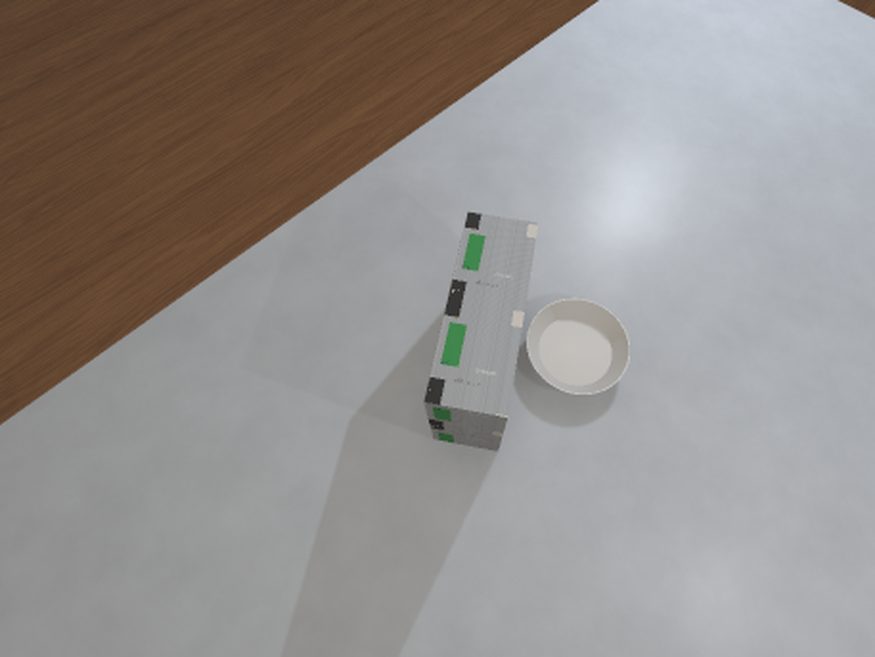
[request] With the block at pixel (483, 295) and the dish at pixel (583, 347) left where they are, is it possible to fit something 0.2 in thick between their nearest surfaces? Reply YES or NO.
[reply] YES.
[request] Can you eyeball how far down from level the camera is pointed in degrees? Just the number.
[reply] 66
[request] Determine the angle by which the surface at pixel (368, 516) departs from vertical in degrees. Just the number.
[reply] 90
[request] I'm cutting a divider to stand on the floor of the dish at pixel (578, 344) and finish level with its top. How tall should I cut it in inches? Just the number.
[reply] 0.7
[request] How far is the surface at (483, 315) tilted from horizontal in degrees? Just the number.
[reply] 0
